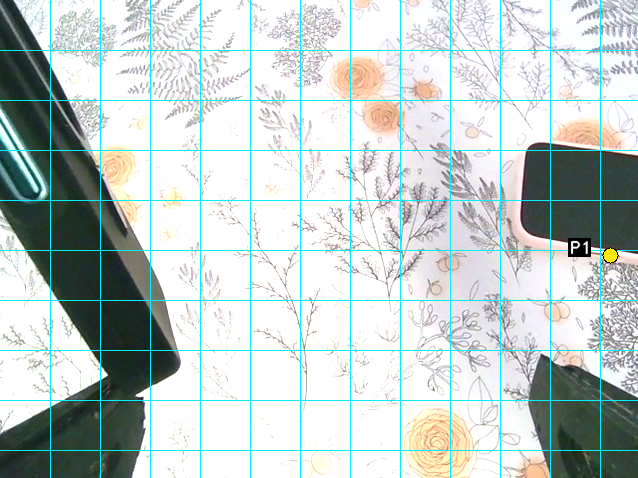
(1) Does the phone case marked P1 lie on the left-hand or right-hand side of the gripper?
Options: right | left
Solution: right
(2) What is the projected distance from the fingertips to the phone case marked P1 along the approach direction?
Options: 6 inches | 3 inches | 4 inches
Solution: 6 inches
